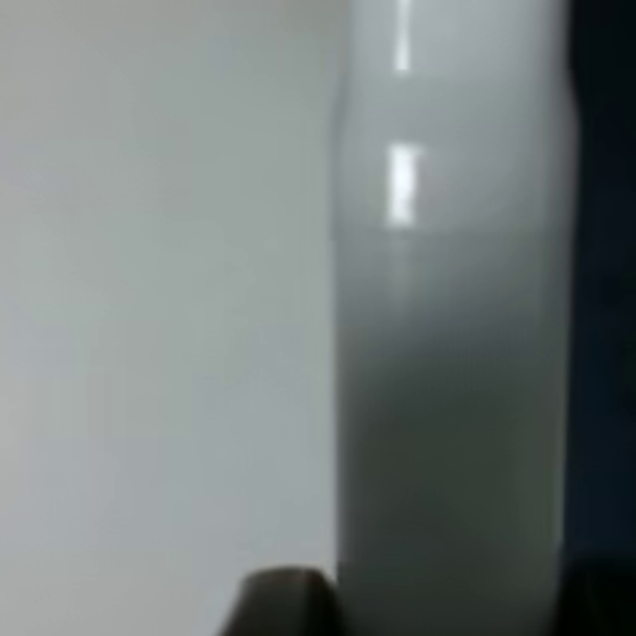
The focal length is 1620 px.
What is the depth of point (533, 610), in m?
0.107
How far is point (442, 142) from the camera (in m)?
0.098
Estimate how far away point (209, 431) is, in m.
0.244
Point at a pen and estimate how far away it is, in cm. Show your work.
Position in the image: (450, 177)
Edge pixels: (334, 282), (570, 283)
Size in the image = sqrt((570 - 334)**2 + (283 - 282)**2) = 236 px
Real size ~ 1.5 cm
Depth = focal length * real size / size in the image = 1620 * 1.5 / 236 = 10.3 cm
